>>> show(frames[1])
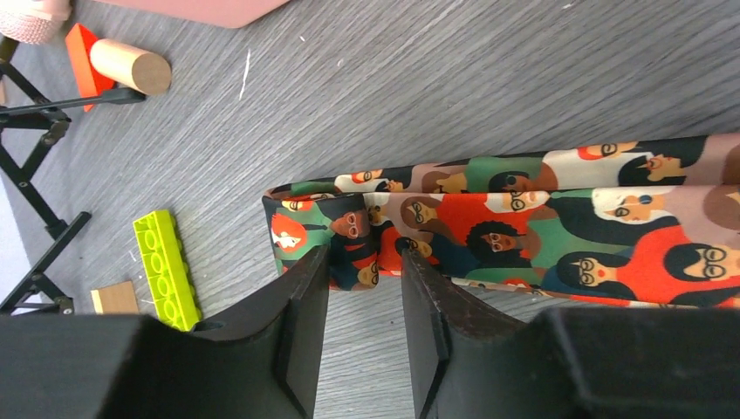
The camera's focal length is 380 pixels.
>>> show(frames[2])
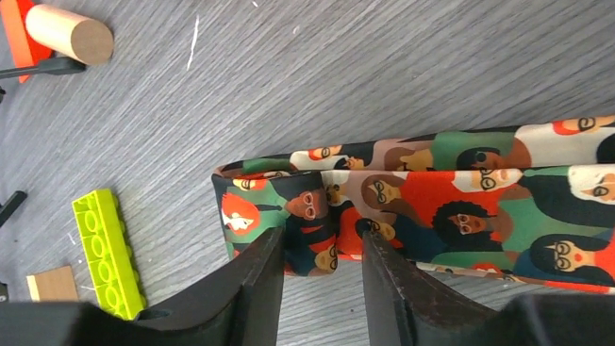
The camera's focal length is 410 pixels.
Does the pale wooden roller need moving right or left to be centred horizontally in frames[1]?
right
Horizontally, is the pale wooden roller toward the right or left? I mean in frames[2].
left
